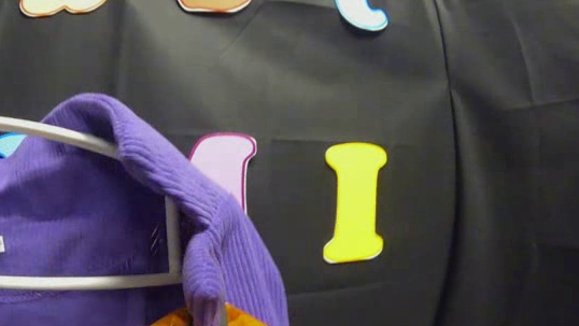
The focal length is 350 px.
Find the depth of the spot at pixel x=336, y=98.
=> Maybe 78.9 centimetres.
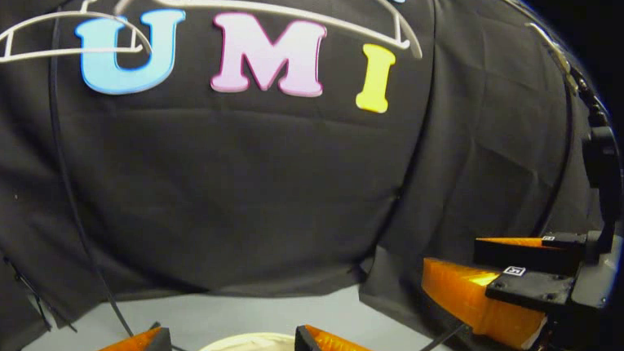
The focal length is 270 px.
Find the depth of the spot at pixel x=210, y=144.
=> Maybe 74.3 centimetres.
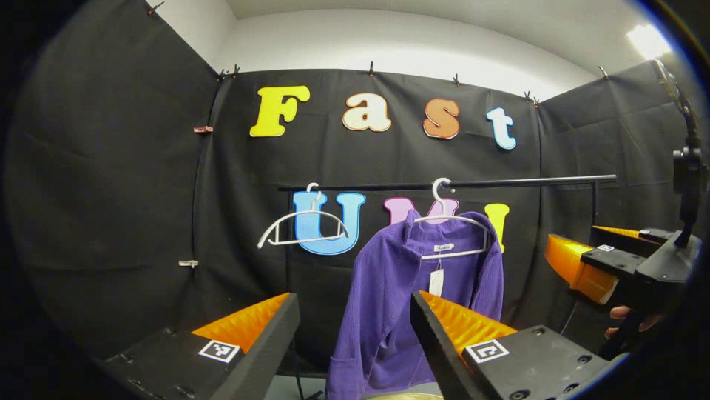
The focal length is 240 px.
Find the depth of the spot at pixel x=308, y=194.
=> Maybe 102.0 centimetres.
